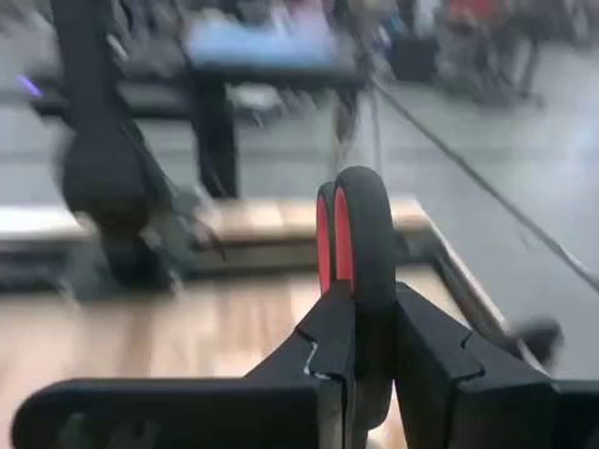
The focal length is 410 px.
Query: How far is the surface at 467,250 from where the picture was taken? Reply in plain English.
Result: The picture puts the surface at 467,250 at a depth of 2.07 metres.
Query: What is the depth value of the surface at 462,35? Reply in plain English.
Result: The estimated depth of the surface at 462,35 from the camera is 4.02 metres.
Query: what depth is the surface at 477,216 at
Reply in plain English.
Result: Looking through the camera, the surface at 477,216 is about 2.35 metres away.
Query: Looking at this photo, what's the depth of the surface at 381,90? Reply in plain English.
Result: The surface at 381,90 appears at a camera distance of 4.33 metres.
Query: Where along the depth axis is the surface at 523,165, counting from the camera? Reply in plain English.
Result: The estimated depth of the surface at 523,165 from the camera is 2.92 metres.
